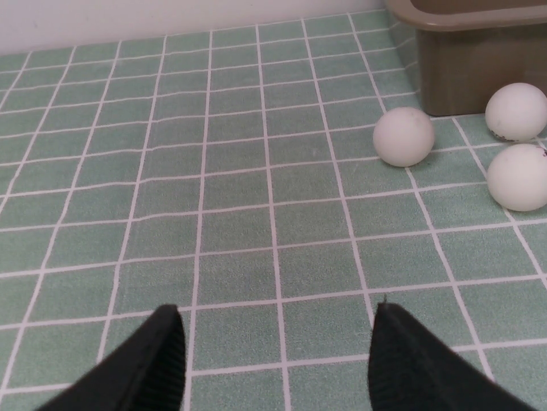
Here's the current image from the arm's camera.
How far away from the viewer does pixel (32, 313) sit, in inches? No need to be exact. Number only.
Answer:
11
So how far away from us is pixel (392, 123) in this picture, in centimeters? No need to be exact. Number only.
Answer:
34
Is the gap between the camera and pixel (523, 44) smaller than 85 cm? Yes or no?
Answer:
Yes.
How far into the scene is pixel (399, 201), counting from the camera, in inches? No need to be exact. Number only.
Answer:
13
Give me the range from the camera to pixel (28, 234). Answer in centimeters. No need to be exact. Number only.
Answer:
33
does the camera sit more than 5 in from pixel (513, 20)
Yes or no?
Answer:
Yes.
